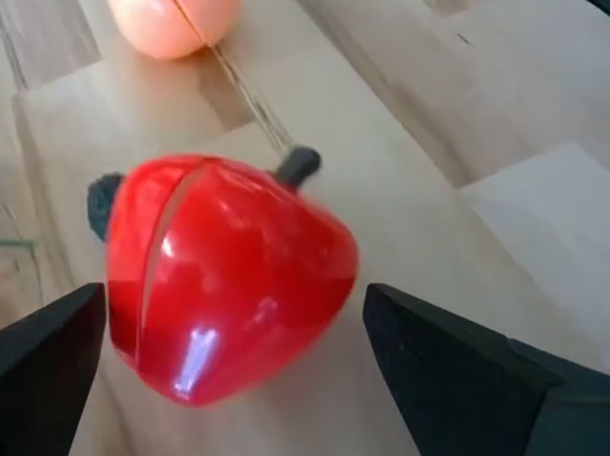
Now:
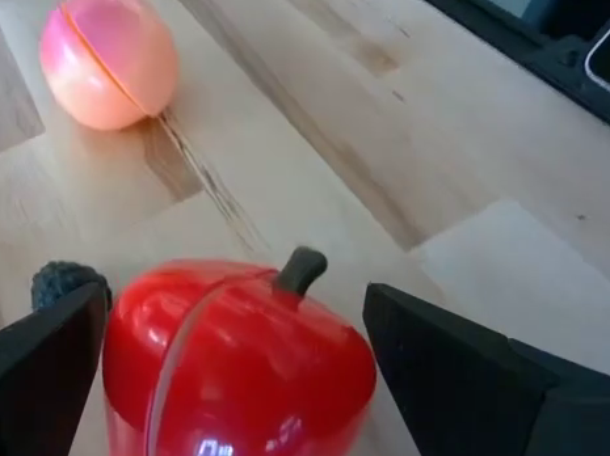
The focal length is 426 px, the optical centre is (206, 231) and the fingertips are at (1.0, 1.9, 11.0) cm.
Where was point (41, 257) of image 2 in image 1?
[95, 171]
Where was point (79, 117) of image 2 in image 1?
[138, 44]
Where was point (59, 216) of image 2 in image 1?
[113, 138]
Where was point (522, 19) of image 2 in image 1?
out of view
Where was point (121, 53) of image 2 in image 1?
out of view
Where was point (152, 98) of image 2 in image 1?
[212, 28]
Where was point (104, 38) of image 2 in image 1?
out of view
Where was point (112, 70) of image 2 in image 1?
out of view
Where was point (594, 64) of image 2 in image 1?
out of view
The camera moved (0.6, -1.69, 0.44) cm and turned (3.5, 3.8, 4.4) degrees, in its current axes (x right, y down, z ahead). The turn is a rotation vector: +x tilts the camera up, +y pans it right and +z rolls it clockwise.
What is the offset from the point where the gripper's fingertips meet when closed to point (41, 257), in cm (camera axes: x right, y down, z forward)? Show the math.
In image 1: (95, 171)
Lens distortion: small
Without the rotation = (95, 171) rotated by (-3.5, -3.8, -4.4) degrees = (62, 206)
Shift in y = 206 - 257 = -51 px
Pixels from centre = 206 - 231 = -25 px
Depth = (focal length * move down - pixels from centre * move ahead) / shift = (426 * (-1.69) - (-25) * 0.44) / (-51) = (-719.94 - (-11)) / (-51) = -708.94 / (-51) = 13.9 cm
Right of the camera = (x - centre x) * depth / focal length = (41 - 206) * 13.9 / 426 = -5.4 cm
Down from the camera = (y - centre y) * depth / focal length = (257 - 231) * 13.9 / 426 = 0.8 cm
From the fingertips = (right, down, depth) - fingertips = (-5.4, 0.8, 13.9) - (1.0, 1.9, 11.0) = (-6.4, -1.1, 2.9) cm
If I closed now, would that point be between the fingertips? no
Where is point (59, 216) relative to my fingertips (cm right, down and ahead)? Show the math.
In image 1: (113, 138)
Lens distortion: small
Without the rotation = (113, 138) rotated by (-3.5, -3.8, -4.4) degrees = (78, 172)
Shift in y = 172 - 216 = -44 px
Pixels from centre = 172 - 231 = -59 px
Depth = (focal length * move down - pixels from centre * move ahead) / shift = (426 * (-1.69) - (-59) * 0.44) / (-44) = (-719.94 - (-25.96)) / (-44) = -693.98 / (-44) = 15.8 cm
Right of the camera = (x - centre x) * depth / focal length = (59 - 206) * 15.8 / 426 = -5.5 cm
Down from the camera = (y - centre y) * depth / focal length = (216 - 231) * 15.8 / 426 = -0.6 cm
From the fingertips = (right, down, depth) - fingertips = (-5.5, -0.6, 15.8) - (1.0, 1.9, 11.0) = (-6.5, -2.5, 4.8) cm
If I closed now, would that point be between the fingertips? no
